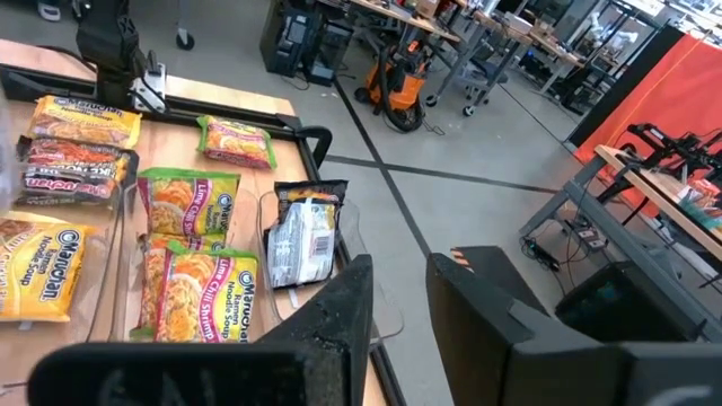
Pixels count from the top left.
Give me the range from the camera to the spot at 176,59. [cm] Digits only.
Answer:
245
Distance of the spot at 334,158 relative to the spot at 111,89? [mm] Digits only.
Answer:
1810
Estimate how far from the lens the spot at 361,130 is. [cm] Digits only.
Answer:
286
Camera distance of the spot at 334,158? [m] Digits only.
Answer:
2.43
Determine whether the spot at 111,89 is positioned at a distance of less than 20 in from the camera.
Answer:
No
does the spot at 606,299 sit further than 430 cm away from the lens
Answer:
No
